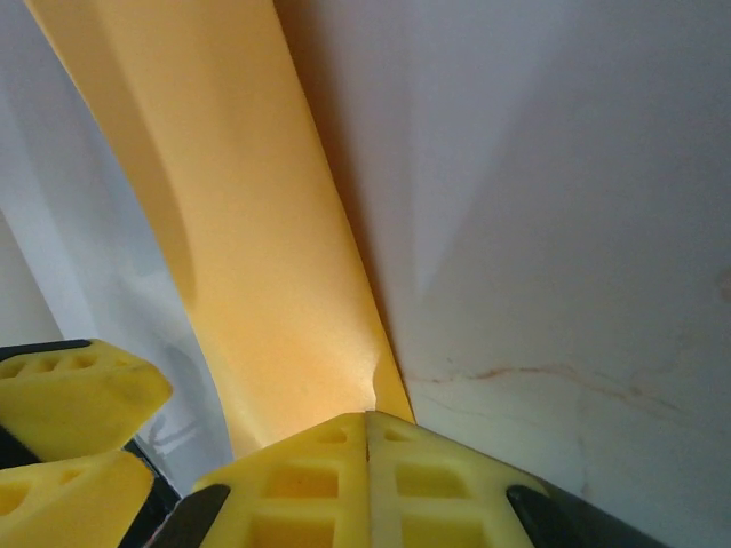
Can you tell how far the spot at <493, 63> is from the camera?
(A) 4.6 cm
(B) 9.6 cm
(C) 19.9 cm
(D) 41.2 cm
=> A
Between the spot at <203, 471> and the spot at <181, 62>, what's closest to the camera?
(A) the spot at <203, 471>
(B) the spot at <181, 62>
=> B
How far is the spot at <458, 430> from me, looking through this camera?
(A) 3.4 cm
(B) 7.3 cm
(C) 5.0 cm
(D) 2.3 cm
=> B
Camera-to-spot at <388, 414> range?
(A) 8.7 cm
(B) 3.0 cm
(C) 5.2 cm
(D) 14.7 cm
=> A
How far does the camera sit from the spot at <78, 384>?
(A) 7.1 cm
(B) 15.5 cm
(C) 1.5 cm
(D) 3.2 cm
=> B
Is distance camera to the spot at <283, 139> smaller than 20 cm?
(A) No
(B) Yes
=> B
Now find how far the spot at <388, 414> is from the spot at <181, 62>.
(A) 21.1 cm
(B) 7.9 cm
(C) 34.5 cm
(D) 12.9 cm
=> B
